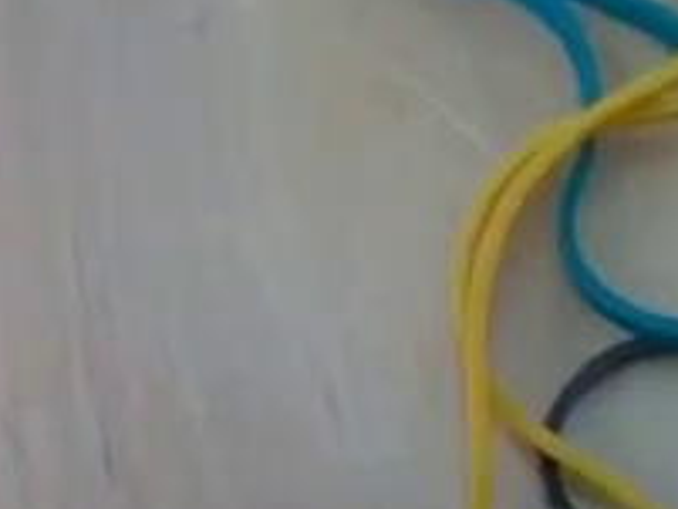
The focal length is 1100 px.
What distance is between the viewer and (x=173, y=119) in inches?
5.09

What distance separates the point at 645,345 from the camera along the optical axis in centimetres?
11.2

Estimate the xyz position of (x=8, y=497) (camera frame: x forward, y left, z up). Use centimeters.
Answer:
(11.5, 3.5, -2.6)

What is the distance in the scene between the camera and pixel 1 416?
4.68 inches

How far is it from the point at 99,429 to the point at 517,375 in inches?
1.77

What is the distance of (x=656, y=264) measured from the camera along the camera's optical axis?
0.381 feet

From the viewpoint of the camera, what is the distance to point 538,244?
0.389ft

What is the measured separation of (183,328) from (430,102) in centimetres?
3.8

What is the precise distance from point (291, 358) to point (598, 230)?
3.6cm

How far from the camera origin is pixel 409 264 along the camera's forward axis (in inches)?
4.71

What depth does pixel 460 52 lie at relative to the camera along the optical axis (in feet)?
0.420

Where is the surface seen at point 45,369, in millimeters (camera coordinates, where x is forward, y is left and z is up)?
(120, 32, -13)

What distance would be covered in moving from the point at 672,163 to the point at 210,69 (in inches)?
2.11

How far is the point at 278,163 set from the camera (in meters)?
0.126

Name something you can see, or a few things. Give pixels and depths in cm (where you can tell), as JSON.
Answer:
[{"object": "table", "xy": [126, 281], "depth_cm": 12.3}, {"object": "yellow rubber band", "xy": [635, 92]}]
